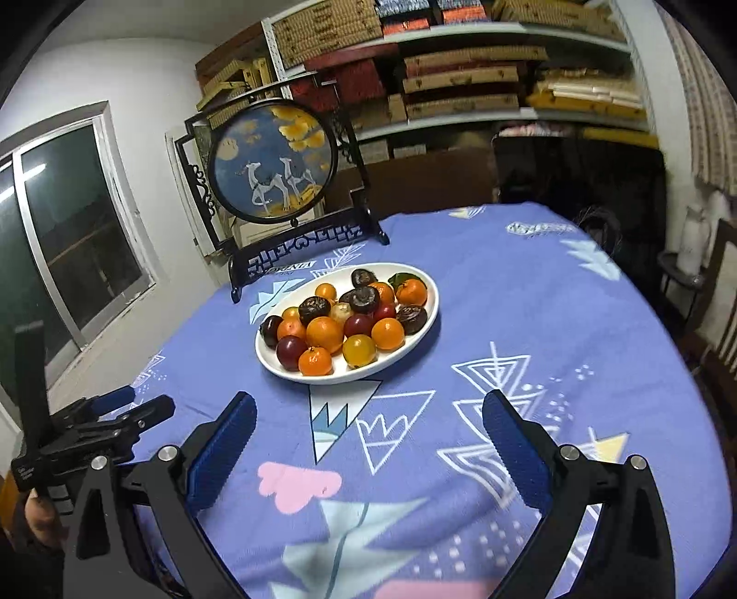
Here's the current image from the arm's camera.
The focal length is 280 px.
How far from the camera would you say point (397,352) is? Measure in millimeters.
I'd estimate 285 millimeters.
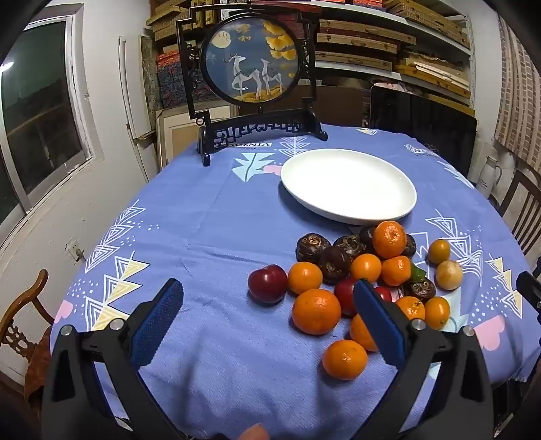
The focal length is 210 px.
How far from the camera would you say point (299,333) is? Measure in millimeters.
I'd estimate 180 millimeters.
